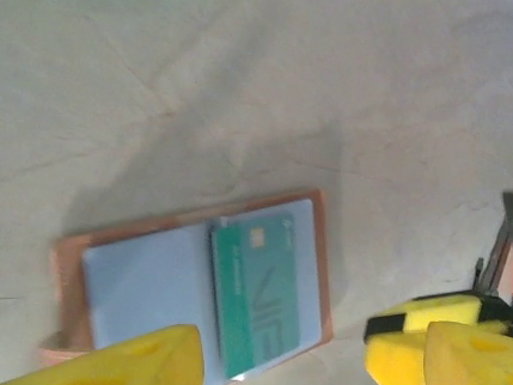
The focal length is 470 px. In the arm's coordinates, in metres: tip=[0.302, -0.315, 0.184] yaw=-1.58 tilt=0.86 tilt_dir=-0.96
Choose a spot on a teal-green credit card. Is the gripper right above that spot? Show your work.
Teal-green credit card: pixel (252, 251)
Spot straight below the gripper: (65, 249)
Offset right in the picture ≈ 0.095 m
Offset up in the picture ≈ -0.011 m
Picture right, in the arm's axes = (cos(yaw), sin(yaw)) = (cos(-1.58), sin(-1.58)) = (-0.009, -1.000)
Picture up, in the arm's axes = (-sin(yaw), cos(yaw)) = (1.000, -0.009)
Move = offset right × picture right + offset up × picture up = 0.095 × (-0.009, -1.000) + (-0.011) × (1.000, -0.009) = (-0.012, -0.095) m
Target = tip + move = (0.302, -0.315) + (-0.012, -0.095) = (0.290, -0.410) m
Length of the move = √((-0.012)² + (-0.095)²) = 0.096 m
Lined up (within 0.02 m)? 0.096 ≥ 0.02, so no
